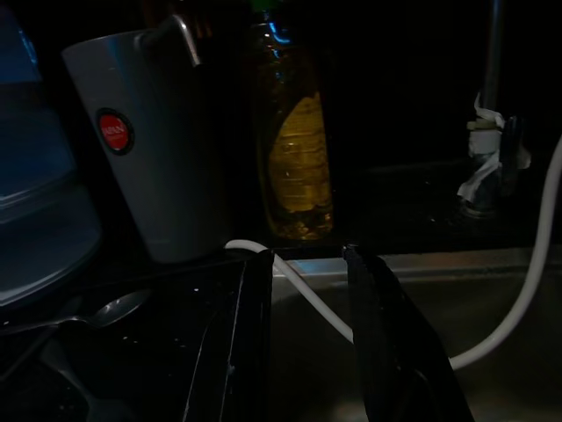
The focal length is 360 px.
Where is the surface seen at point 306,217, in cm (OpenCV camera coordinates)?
(2.7, 1.4, 40.6)

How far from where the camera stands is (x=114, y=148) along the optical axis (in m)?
0.35

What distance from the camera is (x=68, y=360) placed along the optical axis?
0.28 meters

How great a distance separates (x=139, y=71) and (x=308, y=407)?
0.39 meters

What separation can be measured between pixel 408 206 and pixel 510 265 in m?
0.12

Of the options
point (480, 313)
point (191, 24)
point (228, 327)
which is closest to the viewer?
point (228, 327)

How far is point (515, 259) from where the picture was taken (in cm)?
34.5

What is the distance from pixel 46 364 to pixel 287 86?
0.32 m

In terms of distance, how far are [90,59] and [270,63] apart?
0.16 meters

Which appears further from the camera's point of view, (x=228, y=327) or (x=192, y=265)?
(x=192, y=265)

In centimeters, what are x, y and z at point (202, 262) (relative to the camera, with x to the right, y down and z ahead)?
(-9.0, 6.4, 39.6)

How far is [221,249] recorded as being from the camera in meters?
0.41

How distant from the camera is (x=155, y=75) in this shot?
323 millimetres

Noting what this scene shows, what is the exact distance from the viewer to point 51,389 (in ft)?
0.83

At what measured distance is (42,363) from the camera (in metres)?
0.28

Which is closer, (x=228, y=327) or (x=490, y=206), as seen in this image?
(x=228, y=327)

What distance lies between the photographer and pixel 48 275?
380 millimetres

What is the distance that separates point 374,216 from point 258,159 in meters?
0.15

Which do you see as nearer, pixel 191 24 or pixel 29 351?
pixel 191 24

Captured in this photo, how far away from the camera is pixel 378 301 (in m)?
0.08

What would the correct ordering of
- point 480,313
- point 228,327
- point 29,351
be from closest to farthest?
point 228,327 → point 29,351 → point 480,313

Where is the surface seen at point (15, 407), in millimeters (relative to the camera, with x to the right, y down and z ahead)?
(-186, 141, 245)

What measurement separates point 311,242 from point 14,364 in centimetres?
29.3
